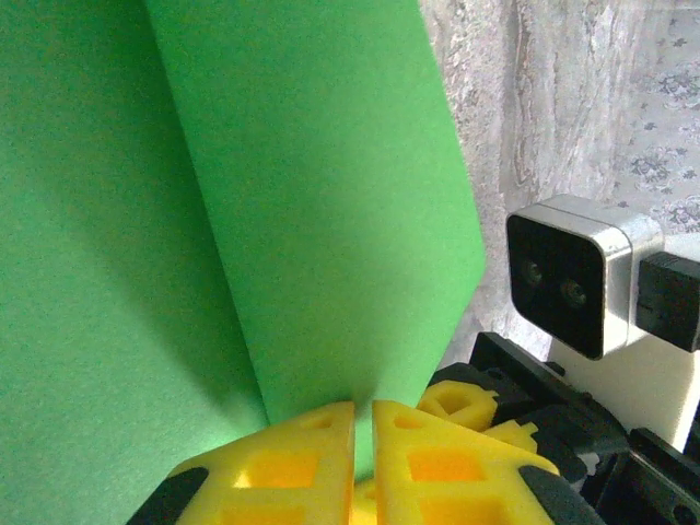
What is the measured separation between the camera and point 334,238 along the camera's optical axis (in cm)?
7.8

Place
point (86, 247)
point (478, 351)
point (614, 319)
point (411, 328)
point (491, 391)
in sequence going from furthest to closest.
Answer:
point (478, 351) > point (491, 391) > point (614, 319) > point (411, 328) > point (86, 247)

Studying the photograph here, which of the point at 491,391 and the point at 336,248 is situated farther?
the point at 491,391

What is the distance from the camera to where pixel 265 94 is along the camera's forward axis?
6.3 cm

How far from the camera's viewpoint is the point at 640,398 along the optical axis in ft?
0.45

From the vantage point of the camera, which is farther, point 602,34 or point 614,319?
point 602,34

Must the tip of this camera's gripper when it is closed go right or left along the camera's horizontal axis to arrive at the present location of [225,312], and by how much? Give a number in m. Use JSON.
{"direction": "left", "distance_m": 0.027}

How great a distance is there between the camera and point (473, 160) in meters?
0.16

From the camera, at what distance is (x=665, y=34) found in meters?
0.51

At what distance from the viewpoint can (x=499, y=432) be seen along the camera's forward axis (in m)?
0.13

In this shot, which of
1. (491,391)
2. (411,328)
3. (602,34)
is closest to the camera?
(411,328)

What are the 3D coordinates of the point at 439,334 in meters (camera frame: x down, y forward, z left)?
(0.017, 0.100, -0.020)

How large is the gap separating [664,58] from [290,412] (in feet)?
2.42

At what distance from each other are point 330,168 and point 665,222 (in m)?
0.67

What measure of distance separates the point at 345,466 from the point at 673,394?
4.66 inches

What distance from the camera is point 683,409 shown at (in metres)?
0.13

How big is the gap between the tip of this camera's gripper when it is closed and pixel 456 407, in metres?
0.07

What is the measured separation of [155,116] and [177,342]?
39 mm

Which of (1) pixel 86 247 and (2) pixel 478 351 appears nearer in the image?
(1) pixel 86 247

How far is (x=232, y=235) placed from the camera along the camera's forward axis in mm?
70

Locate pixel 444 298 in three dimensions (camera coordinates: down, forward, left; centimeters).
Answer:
(0.8, 9.6, -2.0)

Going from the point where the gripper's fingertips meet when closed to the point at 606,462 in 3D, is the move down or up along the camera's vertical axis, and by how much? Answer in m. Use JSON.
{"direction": "down", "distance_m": 0.025}

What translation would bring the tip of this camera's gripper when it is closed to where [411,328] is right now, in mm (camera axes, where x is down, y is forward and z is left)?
(-20, 3, -11)

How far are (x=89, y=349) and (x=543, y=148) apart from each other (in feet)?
0.76

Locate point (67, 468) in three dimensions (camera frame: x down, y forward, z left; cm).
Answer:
(3.2, 6.7, 4.5)

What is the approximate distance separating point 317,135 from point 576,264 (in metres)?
0.09

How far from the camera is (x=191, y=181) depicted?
6.9 centimetres
